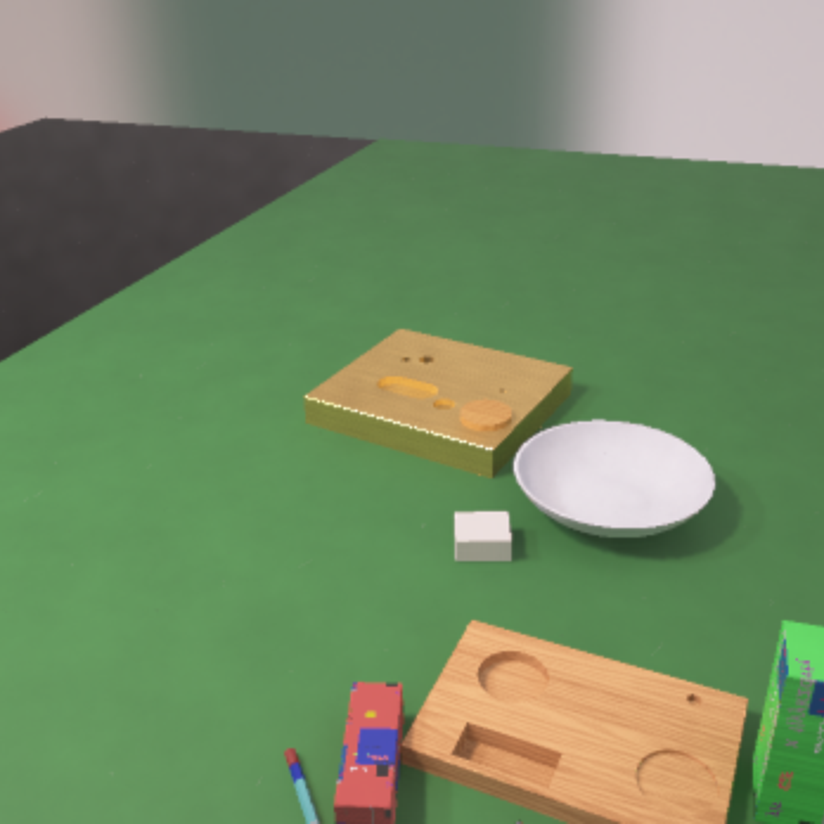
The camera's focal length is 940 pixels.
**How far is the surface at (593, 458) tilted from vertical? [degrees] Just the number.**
56

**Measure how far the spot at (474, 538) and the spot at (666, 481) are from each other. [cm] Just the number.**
19.8

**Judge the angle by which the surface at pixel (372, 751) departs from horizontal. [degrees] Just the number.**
0

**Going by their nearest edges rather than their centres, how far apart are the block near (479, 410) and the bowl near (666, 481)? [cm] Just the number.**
2.5

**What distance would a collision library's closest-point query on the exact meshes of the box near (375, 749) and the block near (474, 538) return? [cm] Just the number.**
16.6

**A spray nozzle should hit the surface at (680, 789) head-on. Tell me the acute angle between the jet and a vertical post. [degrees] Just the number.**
0

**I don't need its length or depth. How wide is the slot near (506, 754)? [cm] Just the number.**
2.8

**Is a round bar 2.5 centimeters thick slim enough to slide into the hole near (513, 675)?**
Yes

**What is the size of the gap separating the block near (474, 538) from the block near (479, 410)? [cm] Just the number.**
8.1

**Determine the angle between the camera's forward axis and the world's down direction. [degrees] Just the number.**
60

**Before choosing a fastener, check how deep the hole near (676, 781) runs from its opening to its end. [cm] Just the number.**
0.3

